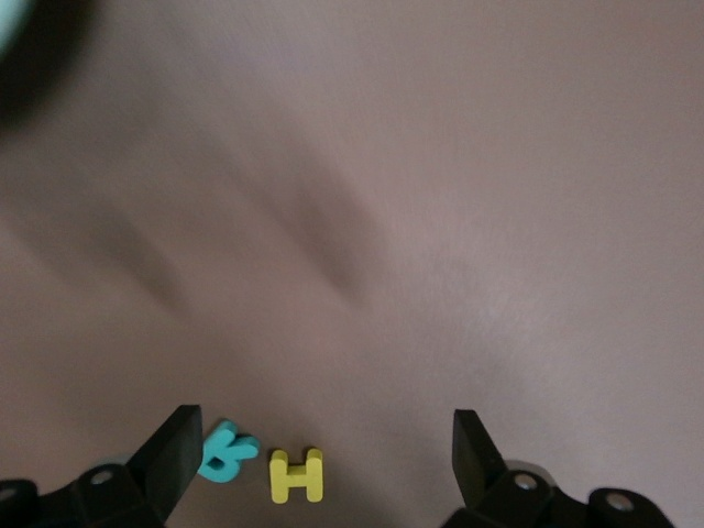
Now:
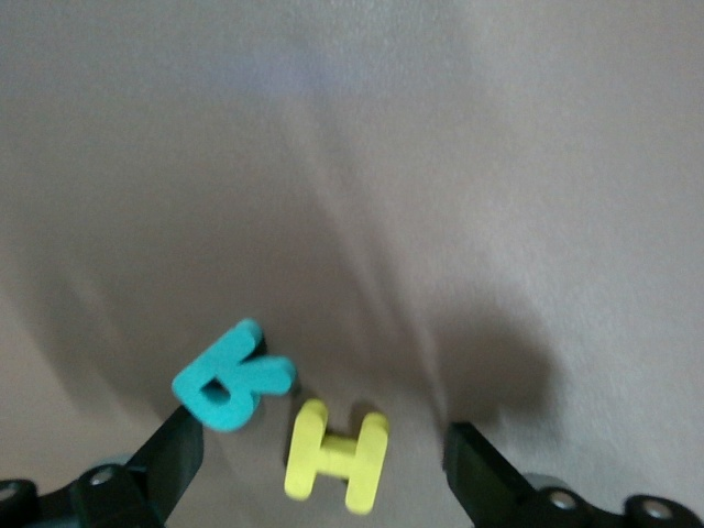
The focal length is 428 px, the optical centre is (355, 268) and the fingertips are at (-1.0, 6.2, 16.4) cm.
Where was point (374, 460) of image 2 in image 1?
[316, 474]
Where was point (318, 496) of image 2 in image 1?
[292, 499]
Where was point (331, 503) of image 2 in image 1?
[300, 501]
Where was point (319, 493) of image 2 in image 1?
[292, 498]
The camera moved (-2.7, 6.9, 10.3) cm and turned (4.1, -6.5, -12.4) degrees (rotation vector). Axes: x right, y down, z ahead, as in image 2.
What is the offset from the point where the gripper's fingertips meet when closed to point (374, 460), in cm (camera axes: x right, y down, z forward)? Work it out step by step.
Same point in image 1: (316, 474)
Lens distortion: small
Corrected for the turn = (316, 474) rotated by (-4.1, 6.5, 12.4) degrees = (316, 502)
Parallax in x = 316 - 374 = -58 px
Pixels from centre = 316 - 355 = -39 px
Depth = (focal length × move right - pixels from centre × move ahead) / parallax = (428 × (-2.7) - (-39) × 10.3) / (-58) = (-1155.6 - (-401.7)) / (-58) = -753.9 / (-58) = 13.0 cm
Right of the camera = (x - centre x) × depth / focal length = (374 - 355) × 13.0 / 428 = 0.6 cm
Down from the camera = (y - centre y) × depth / focal length = (460 - 268) × 13.0 / 428 = 5.8 cm
Offset = (right, down, depth) - fingertips = (0.6, 5.8, 13.0) - (-1.0, 6.2, 16.4) = (1.6, -0.4, -3.4) cm
Is that point where the fingertips would close? maybe
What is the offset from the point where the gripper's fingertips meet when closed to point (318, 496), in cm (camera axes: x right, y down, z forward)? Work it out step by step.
Same point in image 1: (292, 499)
Lens distortion: small, but the parallax is too slight for a reliable depth
Estimated depth ≈ 14.5 cm
Right of the camera = (x - centre x) × depth / focal length = (318 - 355) × 14.5 / 428 = -1.3 cm
Down from the camera = (y - centre y) × depth / focal length = (496 - 268) × 14.5 / 428 = 7.7 cm
Offset = (right, down, depth) - fingertips = (-1.3, 7.7, 14.5) - (-1.0, 6.2, 16.4) = (-0.3, 1.5, -1.9) cm
Is that point where the fingertips would close? maybe
